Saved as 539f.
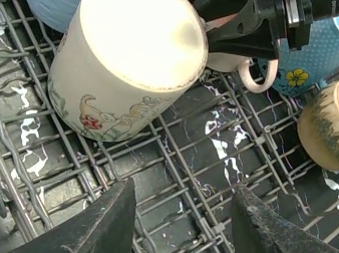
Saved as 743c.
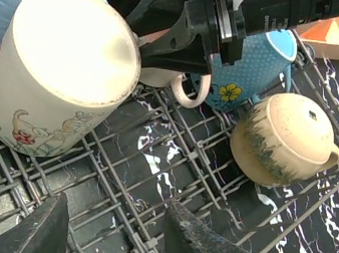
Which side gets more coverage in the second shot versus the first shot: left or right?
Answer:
right
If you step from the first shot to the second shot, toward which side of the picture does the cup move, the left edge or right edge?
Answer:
left edge
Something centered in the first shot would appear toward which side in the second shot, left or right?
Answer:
left
